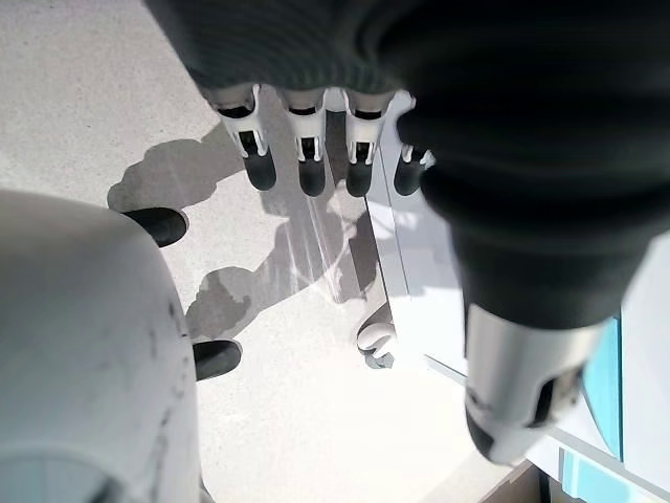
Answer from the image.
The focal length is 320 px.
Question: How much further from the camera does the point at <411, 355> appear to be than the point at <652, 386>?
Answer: roughly 13.9 inches

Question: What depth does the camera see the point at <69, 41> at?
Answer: roughly 20.4 inches

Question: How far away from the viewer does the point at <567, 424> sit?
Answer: roughly 15.4 inches

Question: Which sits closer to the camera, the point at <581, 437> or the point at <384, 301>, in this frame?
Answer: the point at <581, 437>

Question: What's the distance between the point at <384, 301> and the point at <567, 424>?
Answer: roughly 19.0 inches

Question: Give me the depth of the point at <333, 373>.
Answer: roughly 32.2 inches

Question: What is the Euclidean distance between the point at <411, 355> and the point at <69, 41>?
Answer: roughly 31.9 inches

